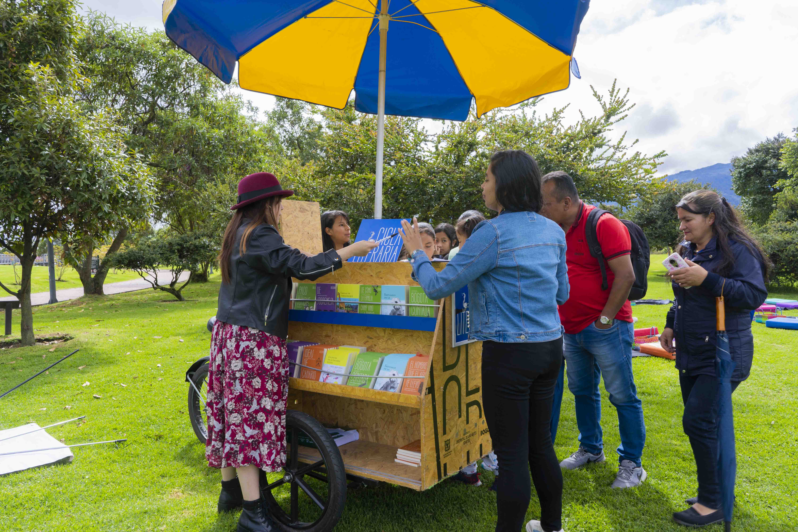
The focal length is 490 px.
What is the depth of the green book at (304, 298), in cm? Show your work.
Edge pixels: (304, 282), (304, 310)
Physical size ~ 17.9 cm
Size in pixels = 310 - 282 = 28 px
Distance from the camera = focal length * physical size / size in pixels = 490 * 17.9 / 28 = 313.2 cm
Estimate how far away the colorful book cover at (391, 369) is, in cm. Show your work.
Edge pixels: (373, 388), (416, 354)
Physical size ~ 29.3 cm
Size in pixels = sqrt((416 - 373)**2 + (388 - 354)**2) = 55 px
Distance from the camera = focal length * physical size / size in pixels = 490 * 29.3 / 55 = 261.0 cm
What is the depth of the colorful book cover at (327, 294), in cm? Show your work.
Edge pixels: (325, 283), (325, 310)
Physical size ~ 17.2 cm
Size in pixels = 310 - 283 = 27 px
Distance from the camera = focal length * physical size / size in pixels = 490 * 17.2 / 27 = 312.1 cm
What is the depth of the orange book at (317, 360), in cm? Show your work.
Edge pixels: (304, 347), (337, 347)
Physical size ~ 19.9 cm
Size in pixels = 337 - 304 = 33 px
Distance from the camera = focal length * physical size / size in pixels = 490 * 19.9 / 33 = 295.5 cm
